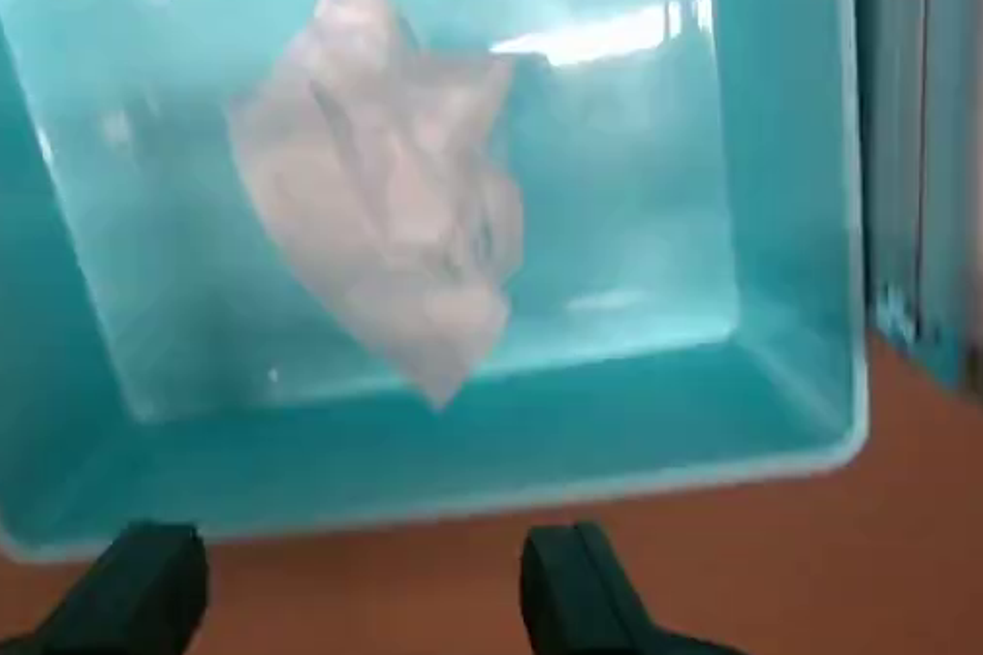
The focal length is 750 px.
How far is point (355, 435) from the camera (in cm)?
32.9
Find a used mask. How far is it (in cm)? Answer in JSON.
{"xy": [380, 210], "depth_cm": 32.2}
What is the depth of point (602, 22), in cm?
30.2
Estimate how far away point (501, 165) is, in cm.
32.2
